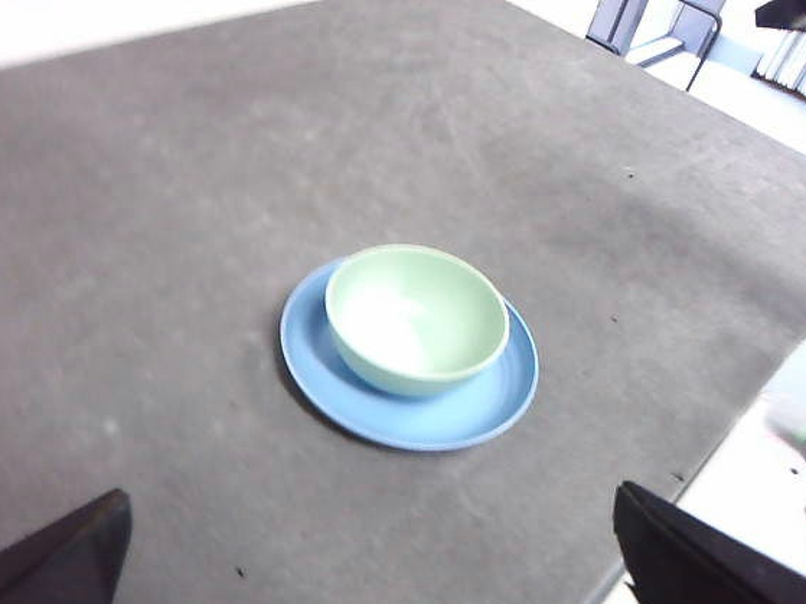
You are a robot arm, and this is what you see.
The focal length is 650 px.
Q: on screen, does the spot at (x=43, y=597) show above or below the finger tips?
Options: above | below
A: below
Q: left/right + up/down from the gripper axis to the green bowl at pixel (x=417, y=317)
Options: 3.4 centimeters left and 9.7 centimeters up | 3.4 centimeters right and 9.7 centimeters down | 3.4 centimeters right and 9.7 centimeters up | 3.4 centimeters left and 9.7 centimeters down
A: 3.4 centimeters right and 9.7 centimeters down
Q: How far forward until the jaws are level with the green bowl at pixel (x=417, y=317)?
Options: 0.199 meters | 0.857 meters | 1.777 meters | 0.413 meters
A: 0.413 meters
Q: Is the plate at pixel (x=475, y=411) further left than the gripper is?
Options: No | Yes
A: No
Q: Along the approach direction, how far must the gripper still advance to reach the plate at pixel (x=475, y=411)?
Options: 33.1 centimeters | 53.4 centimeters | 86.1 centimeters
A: 33.1 centimeters
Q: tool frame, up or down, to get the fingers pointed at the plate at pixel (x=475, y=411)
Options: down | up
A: down
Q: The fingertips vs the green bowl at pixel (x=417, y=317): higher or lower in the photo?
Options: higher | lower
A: lower
